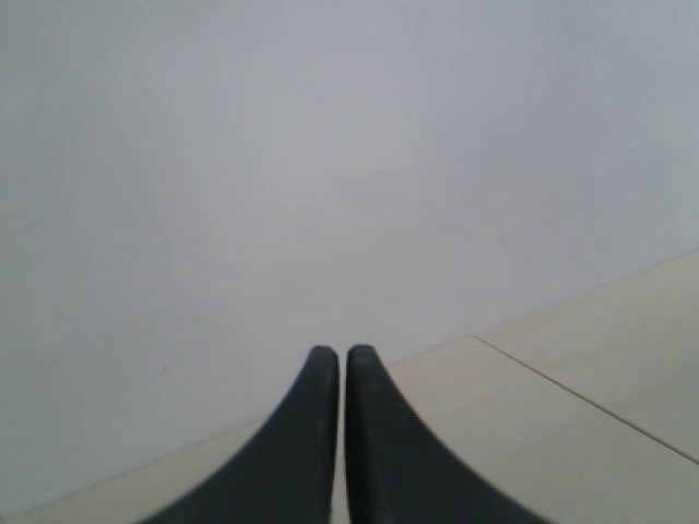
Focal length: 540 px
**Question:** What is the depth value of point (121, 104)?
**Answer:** Roughly 50.4 cm.

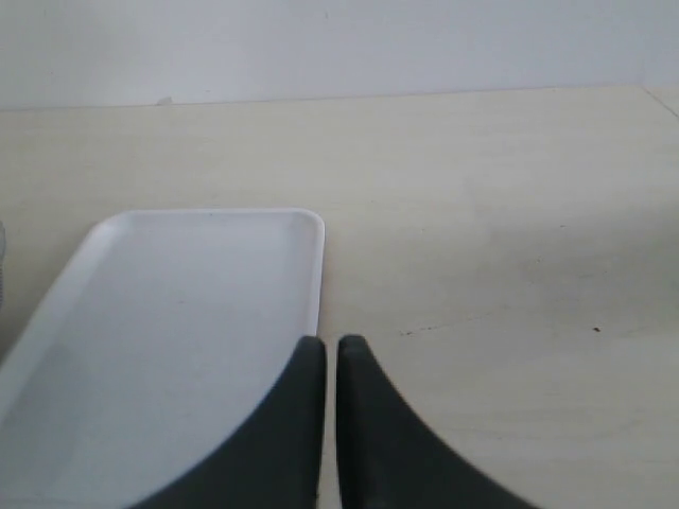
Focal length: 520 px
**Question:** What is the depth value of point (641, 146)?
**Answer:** Roughly 53.0 cm.

